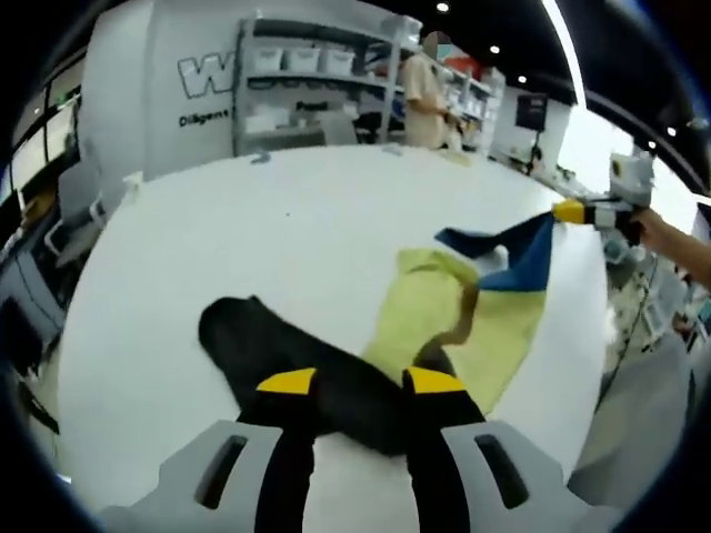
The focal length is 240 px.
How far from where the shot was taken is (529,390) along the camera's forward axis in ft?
0.459

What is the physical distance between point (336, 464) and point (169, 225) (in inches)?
11.45

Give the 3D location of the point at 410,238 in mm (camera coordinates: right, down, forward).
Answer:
(68, -40, 321)

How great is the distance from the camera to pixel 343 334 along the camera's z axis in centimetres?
15.9

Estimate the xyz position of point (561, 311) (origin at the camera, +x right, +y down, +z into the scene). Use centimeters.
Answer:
(30.4, 6.7, 25.7)

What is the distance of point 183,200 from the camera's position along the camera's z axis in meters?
0.274

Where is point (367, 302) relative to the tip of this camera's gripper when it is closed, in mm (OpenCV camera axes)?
(8, -21, 68)

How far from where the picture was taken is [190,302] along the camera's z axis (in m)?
0.145

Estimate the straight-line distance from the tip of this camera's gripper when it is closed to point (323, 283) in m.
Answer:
0.091

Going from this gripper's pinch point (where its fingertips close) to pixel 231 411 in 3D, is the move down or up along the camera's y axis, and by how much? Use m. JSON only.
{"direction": "down", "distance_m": 0.026}

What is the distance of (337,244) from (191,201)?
0.239 meters

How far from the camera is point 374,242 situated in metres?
0.286

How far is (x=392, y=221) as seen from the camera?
14.19 inches

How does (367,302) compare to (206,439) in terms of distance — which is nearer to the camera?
(206,439)

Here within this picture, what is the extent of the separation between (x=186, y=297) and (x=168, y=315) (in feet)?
0.076

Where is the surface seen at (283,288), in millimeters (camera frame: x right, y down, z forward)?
(-63, 17, 186)

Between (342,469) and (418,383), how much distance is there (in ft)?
0.198

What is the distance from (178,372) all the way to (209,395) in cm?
2.7

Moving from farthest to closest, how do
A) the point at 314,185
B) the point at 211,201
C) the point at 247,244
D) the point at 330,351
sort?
the point at 314,185, the point at 211,201, the point at 247,244, the point at 330,351

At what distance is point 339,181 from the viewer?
0.496m

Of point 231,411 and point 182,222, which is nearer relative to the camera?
point 231,411

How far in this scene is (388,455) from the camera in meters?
0.094

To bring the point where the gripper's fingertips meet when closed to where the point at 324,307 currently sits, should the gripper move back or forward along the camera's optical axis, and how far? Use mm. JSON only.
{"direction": "forward", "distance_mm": 54}

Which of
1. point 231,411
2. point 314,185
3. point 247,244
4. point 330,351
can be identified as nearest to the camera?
point 231,411

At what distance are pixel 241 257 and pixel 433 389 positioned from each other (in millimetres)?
195

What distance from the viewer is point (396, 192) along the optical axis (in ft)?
1.700

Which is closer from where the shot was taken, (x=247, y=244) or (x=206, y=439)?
(x=206, y=439)
